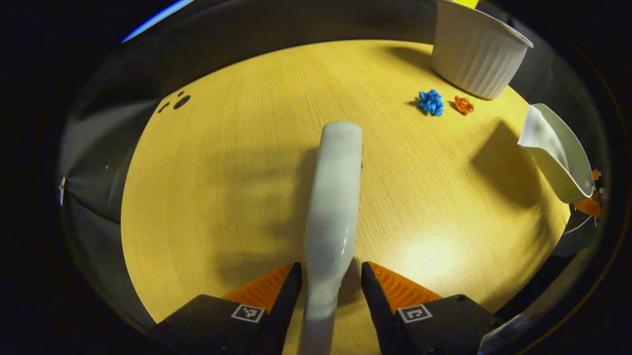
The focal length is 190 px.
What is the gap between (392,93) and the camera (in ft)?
0.728

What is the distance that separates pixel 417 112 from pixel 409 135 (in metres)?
0.052

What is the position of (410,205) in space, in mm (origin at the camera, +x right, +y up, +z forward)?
(90, -30, 156)

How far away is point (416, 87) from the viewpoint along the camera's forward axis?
0.749 feet

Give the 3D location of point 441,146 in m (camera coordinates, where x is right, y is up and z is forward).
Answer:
(0.149, 0.043, 0.179)

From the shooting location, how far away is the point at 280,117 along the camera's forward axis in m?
0.221

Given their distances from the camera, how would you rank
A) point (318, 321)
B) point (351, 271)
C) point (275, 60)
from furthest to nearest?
point (275, 60)
point (351, 271)
point (318, 321)

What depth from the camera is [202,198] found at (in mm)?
184

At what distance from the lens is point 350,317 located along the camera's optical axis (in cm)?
11.6

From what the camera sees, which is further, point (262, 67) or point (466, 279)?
point (262, 67)

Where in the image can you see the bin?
(477, 47)

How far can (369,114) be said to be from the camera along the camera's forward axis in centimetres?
20.7

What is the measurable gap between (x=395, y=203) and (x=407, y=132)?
0.100 metres

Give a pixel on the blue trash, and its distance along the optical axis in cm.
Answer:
(431,102), 19.4 cm

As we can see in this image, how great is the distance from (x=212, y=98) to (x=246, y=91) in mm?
70

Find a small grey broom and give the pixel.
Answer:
[330, 202]

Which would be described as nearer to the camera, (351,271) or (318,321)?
(318,321)

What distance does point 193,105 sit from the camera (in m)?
0.264

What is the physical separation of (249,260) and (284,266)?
4.7cm

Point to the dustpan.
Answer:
(557,157)

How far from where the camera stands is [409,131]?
0.630 ft
